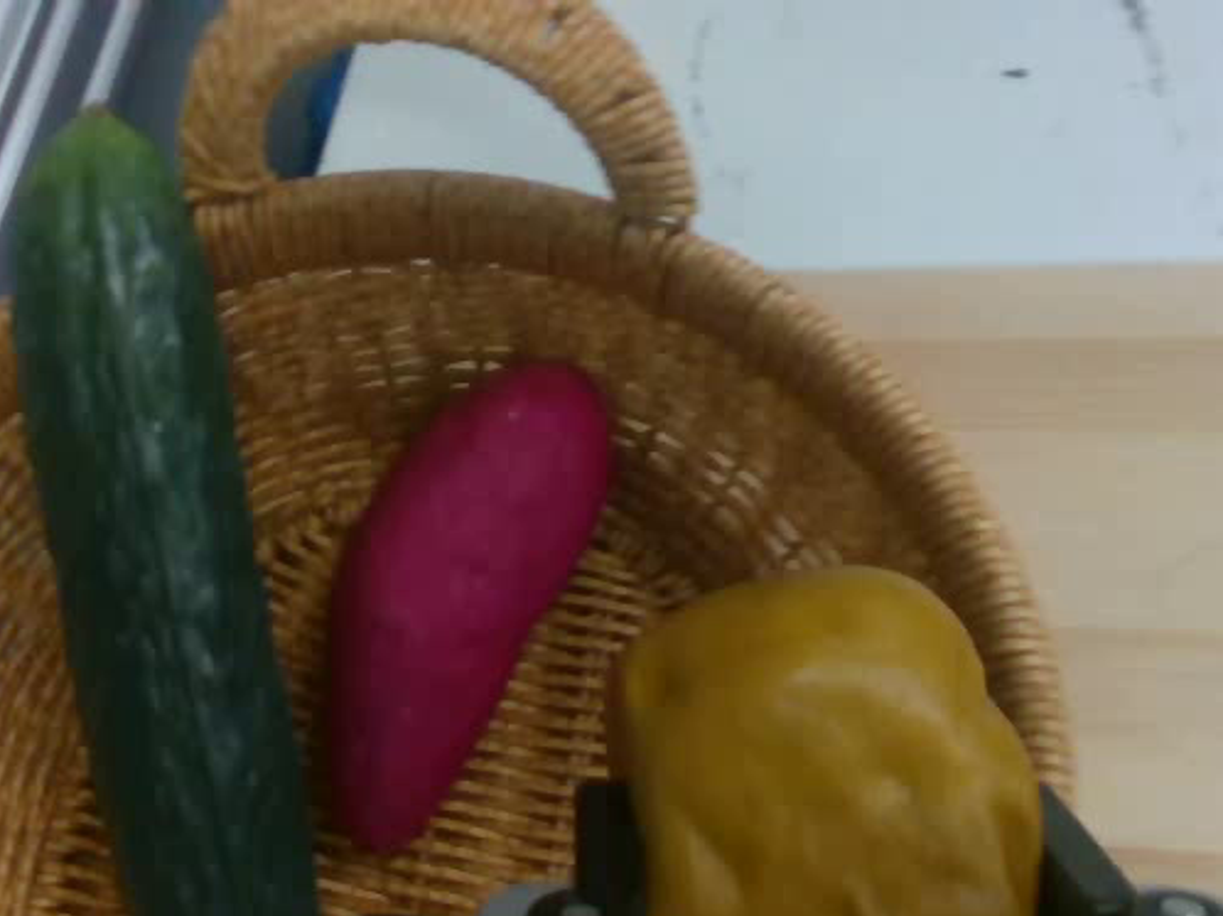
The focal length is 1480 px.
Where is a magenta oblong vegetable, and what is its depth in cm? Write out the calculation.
Pixel: (460, 593)
Edge pixels: (331, 788), (566, 367)
Size in the image = √((566 - 331)² + (788 - 367)²) = 482 px
Physical size ≈ 10.3 cm
Depth = focal length × physical size / size in the image = 1480 × 10.3 / 482 = 31.6 cm
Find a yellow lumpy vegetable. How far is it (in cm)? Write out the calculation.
Pixel: (838, 823)
Edge pixels: (647, 850), (1039, 815)
Size in the image = √((1039 - 647)² + (850 - 815)²) = 394 px
Physical size ≈ 4.1 cm
Depth = focal length × physical size / size in the image = 1480 × 4.1 / 394 = 15.4 cm
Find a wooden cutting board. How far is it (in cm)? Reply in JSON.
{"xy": [1180, 519], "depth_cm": 33.5}
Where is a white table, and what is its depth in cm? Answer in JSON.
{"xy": [1013, 124], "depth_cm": 38.2}
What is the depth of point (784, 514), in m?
0.312
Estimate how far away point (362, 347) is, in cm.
34.4
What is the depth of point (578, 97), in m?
0.272
